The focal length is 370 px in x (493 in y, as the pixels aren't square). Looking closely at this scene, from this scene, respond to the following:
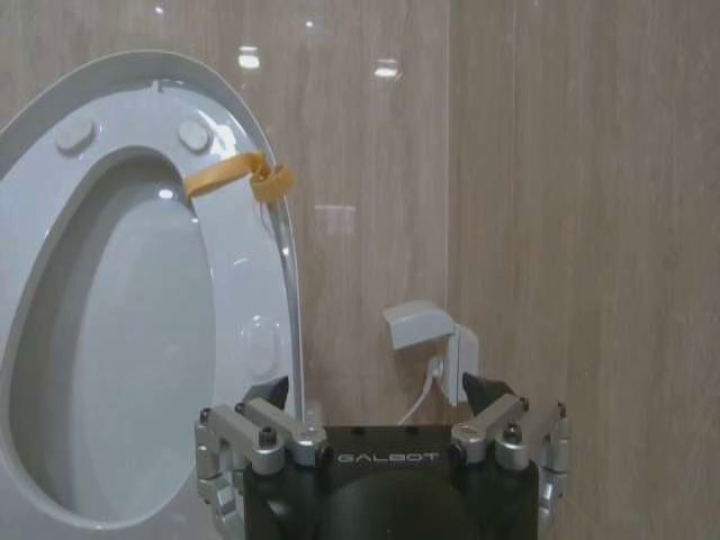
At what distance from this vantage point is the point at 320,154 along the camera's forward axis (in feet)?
2.357

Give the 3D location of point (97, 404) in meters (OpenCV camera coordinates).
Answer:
(-0.304, 0.111, 0.407)

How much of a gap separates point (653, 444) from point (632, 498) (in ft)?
0.169

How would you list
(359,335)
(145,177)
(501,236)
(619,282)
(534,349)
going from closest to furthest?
1. (619,282)
2. (145,177)
3. (534,349)
4. (501,236)
5. (359,335)

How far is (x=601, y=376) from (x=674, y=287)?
0.111 m

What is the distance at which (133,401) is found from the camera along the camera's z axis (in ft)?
1.355

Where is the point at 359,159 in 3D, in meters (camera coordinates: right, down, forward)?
(-0.011, -0.173, 0.729)

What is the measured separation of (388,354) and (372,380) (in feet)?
0.161

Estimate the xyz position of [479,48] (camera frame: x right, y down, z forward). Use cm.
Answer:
(21.4, -31.5, 67.5)

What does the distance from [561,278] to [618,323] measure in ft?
0.307

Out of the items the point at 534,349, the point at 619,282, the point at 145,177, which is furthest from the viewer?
the point at 534,349

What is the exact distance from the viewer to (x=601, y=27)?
15.27 inches

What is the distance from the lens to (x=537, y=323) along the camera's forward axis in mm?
504

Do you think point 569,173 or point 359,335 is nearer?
point 569,173

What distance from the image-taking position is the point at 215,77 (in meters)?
0.457

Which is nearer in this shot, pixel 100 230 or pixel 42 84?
pixel 100 230

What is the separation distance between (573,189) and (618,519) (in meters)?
0.272

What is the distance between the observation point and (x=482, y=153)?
66.9 centimetres

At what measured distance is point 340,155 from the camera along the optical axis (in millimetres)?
724

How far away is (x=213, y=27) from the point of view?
0.687m

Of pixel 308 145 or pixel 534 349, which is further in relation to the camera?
pixel 308 145

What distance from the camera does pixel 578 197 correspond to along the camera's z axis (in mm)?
424

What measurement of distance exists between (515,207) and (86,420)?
60.1 centimetres
